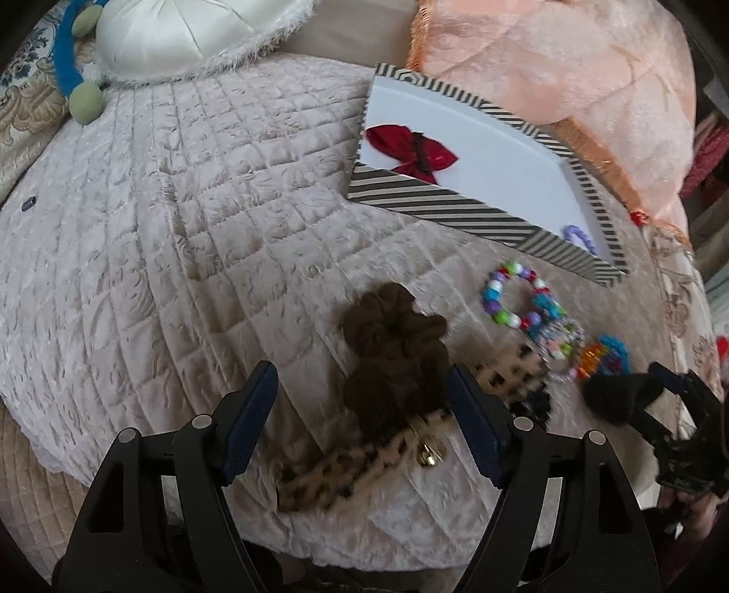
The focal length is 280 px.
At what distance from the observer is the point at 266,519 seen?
11.0 centimetres

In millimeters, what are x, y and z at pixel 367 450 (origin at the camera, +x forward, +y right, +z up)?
(110, 3, -66)

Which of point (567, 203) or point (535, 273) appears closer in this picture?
point (535, 273)

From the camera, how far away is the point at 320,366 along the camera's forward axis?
0.14 m

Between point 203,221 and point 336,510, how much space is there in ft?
0.61

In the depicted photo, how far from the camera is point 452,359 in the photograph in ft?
0.53

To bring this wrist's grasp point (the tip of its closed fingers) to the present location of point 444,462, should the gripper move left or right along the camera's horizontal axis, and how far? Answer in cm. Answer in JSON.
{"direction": "right", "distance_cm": 4.7}

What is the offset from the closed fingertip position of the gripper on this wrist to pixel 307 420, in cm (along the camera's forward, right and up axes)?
(0.0, -2.7, -2.6)

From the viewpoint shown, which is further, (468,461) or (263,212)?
(263,212)

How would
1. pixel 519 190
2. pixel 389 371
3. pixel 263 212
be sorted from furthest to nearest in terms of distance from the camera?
pixel 519 190
pixel 263 212
pixel 389 371

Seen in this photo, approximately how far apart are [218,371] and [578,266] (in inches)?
12.33

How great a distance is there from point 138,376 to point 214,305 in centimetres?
6.4

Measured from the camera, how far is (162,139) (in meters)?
0.18

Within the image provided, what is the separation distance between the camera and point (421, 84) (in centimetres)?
27.3

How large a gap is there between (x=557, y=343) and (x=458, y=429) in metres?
0.11

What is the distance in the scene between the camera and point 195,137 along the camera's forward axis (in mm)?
194

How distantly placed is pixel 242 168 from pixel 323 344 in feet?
0.50

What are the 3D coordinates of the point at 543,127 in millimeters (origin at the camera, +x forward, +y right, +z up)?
(356, 328, 307)

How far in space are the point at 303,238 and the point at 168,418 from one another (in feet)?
0.45

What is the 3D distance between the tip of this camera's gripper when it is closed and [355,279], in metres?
0.06

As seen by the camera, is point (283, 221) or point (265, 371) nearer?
point (265, 371)

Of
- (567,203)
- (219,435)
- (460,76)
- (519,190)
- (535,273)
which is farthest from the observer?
(460,76)

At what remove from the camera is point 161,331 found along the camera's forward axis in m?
0.13

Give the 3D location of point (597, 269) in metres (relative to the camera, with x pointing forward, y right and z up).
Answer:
(0.214, 0.245, 0.030)

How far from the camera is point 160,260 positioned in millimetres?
143

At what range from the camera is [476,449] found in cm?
7.8

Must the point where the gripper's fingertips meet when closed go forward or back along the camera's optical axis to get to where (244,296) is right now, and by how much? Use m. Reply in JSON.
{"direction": "forward", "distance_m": 0.019}
